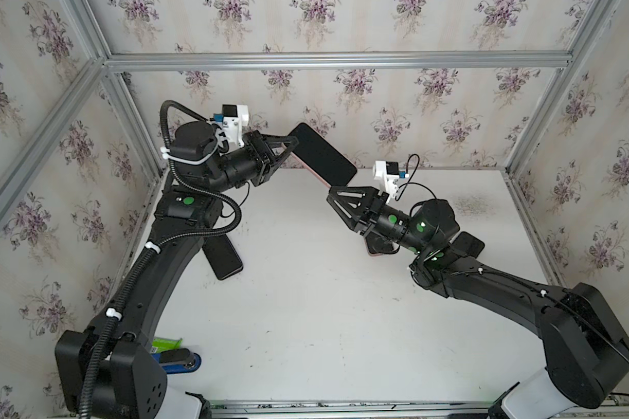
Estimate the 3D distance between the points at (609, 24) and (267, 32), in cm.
83.1
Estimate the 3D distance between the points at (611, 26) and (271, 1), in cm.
81.5
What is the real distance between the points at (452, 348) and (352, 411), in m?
0.269
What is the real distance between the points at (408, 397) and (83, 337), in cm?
63.5
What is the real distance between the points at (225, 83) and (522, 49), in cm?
82.3
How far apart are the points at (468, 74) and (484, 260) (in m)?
0.518
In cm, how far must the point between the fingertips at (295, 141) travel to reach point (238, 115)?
11.3
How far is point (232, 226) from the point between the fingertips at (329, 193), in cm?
22.0
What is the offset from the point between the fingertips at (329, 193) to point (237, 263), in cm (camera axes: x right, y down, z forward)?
-23.7, 17.5, 27.8
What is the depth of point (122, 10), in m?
0.930
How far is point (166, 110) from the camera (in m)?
0.560
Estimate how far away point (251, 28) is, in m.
0.977
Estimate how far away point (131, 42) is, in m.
0.996
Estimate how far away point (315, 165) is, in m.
0.700
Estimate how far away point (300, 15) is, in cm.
95.3
